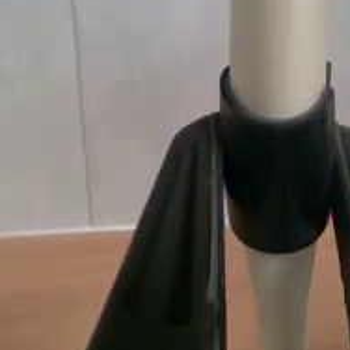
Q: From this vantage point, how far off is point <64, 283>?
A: 64.4 cm.
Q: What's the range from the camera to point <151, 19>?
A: 63.7 cm.
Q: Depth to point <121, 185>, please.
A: 74.4 cm.
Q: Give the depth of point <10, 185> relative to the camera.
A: 73.1 cm.
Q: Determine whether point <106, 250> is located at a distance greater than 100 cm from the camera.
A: No.
